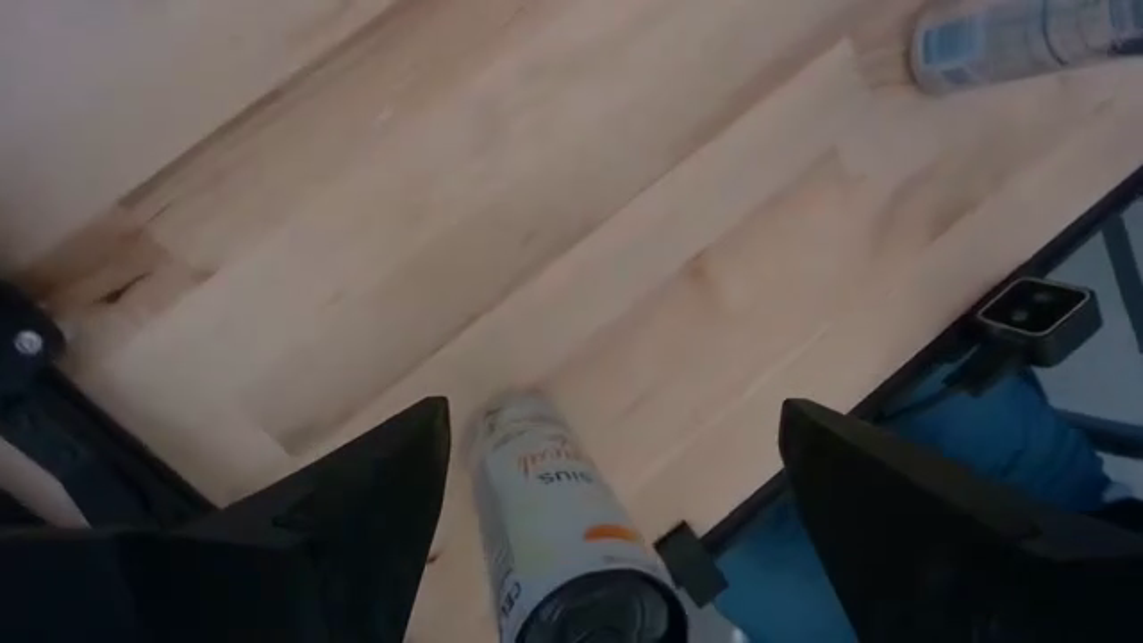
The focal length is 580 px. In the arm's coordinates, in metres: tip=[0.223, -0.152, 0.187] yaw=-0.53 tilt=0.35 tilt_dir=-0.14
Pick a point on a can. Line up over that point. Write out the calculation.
Can: at (563, 538)
Where the gripper would land: (470, 287)
Offset right in the picture ≈ 0.005 m
Offset up in the picture ≈ -0.061 m
Picture right, in the arm's axes = (cos(yaw), sin(yaw)) = (cos(-0.53), sin(-0.53)) = (0.863, -0.506)
Picture up, in the arm's axes = (-sin(yaw), cos(yaw)) = (0.506, 0.863)
Move = offset right × picture right + offset up × picture up = 0.005 × (0.863, -0.506) + (-0.061) × (0.506, 0.863) = (-0.027, -0.055) m
Goal = tip + move = (0.223, -0.152) + (-0.027, -0.055) = (0.196, -0.207) m
Distance to move = √((-0.027)² + (-0.055)²) = 0.061 m
Lined up to begin with (within 0.02 m)? 0.061 ≥ 0.02, so no
